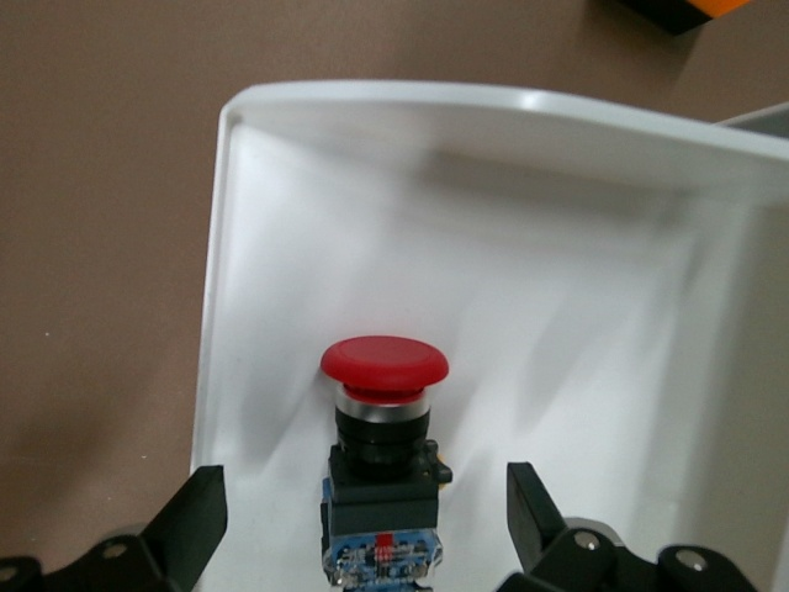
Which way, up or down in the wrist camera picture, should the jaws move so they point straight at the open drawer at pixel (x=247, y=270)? up
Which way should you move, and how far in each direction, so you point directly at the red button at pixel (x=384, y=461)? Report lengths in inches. right: 0.3; up: 0.4
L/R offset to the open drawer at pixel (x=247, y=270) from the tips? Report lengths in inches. left: 1.5
